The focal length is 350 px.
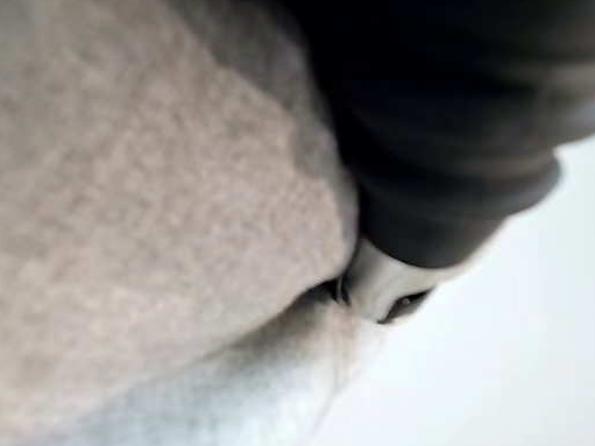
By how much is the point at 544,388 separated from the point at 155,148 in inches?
25.23

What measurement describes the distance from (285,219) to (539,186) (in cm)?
4.5

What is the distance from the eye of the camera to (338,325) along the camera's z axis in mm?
87

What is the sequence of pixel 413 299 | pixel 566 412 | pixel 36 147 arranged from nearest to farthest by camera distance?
1. pixel 36 147
2. pixel 413 299
3. pixel 566 412

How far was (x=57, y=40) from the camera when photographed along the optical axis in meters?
0.043

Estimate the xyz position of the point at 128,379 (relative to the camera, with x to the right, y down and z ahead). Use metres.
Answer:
(-0.029, 0.027, 0.059)

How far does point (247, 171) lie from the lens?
0.199ft

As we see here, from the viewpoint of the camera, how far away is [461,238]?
6.7cm

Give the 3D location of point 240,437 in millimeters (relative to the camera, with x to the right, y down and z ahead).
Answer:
(-11, 40, 65)

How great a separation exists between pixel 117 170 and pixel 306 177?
0.108 feet

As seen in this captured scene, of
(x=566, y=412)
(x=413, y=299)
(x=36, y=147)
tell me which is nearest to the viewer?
(x=36, y=147)

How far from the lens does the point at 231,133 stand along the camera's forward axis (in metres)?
0.058

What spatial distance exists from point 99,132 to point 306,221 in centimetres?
3.8

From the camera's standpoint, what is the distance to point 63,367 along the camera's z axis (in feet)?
0.173

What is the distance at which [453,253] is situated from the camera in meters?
0.068

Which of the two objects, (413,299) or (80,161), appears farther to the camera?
(413,299)

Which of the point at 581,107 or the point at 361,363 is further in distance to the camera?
the point at 361,363

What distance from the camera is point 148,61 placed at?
0.169ft

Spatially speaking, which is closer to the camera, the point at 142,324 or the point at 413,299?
the point at 142,324

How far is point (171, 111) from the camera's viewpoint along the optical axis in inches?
2.14

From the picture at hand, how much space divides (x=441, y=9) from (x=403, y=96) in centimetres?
1.2

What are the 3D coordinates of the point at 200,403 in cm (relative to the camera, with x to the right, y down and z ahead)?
(-1.8, 3.3, 6.3)

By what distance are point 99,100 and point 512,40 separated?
57 mm
